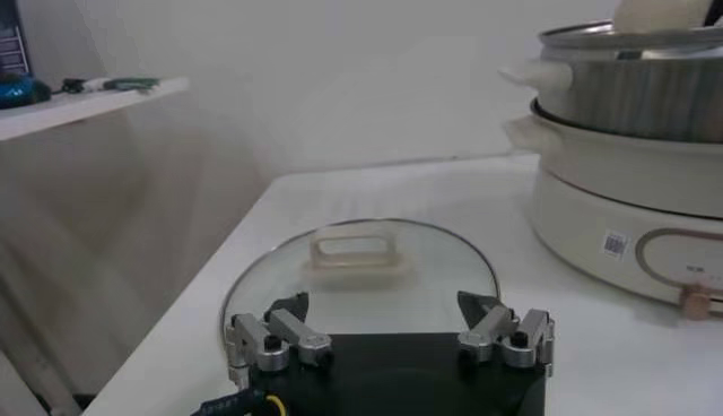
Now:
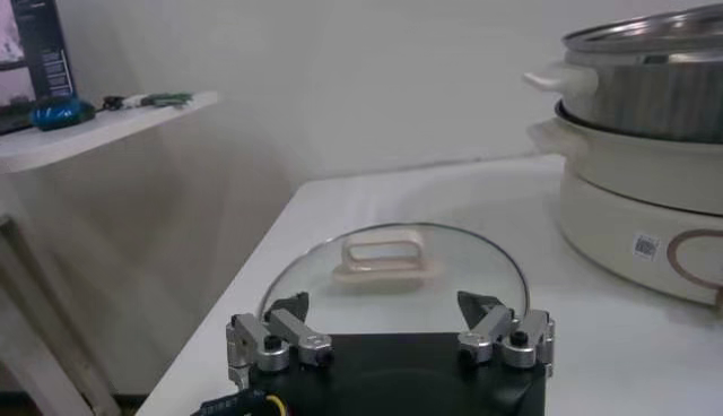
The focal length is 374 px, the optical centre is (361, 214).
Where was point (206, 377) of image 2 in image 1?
[160, 376]
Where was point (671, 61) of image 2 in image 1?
[644, 57]
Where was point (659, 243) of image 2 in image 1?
[627, 241]
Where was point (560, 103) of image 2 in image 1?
[535, 100]
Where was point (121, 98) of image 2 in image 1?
[81, 81]
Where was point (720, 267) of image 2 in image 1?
[684, 266]
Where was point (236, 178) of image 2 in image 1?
[207, 169]
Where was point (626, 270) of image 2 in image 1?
[595, 269]
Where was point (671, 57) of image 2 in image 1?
[644, 53]
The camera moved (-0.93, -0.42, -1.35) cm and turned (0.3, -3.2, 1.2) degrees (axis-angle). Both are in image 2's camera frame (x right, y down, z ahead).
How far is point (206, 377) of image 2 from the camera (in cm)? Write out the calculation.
Same point in image 1: (160, 376)
Lens distortion: small
Corrected for the turn = (160, 376) rotated by (-0.3, 3.2, -1.2) degrees = (189, 378)
Disparity in x = 189 - 206 = -17 px
Pixels from centre = 189 - 361 = -172 px
Depth = (focal length * move right - pixels from centre * move ahead) / disparity = (374 * (-0.93) - (-172) * (-1.35)) / (-17) = (-347.82 - 232.2) / (-17) = -580.02 / (-17) = 34.1 cm
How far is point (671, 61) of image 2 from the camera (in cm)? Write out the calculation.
Same point in image 1: (644, 57)
Lens distortion: small
Corrected for the turn = (644, 57) rotated by (-0.3, 3.2, -1.2) degrees = (674, 46)
Disparity in y = 46 - 61 = -15 px
Pixels from centre = 46 - 214 = -168 px
Depth = (focal length * move down - pixels from centre * move ahead) / disparity = (374 * (-0.42) - (-168) * (-1.35)) / (-15) = (-157.08 - 226.8) / (-15) = -383.88 / (-15) = 25.6 cm
